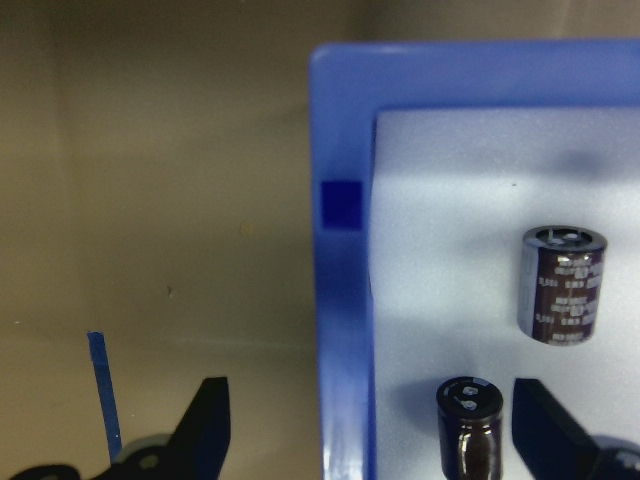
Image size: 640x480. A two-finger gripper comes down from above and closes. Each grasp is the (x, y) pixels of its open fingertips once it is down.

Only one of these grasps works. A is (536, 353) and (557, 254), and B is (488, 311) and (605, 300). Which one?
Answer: B

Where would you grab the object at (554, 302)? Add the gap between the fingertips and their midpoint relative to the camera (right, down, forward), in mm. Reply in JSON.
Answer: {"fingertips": [[488, 275], [611, 276]], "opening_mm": 50, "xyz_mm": [96, 15, 198]}

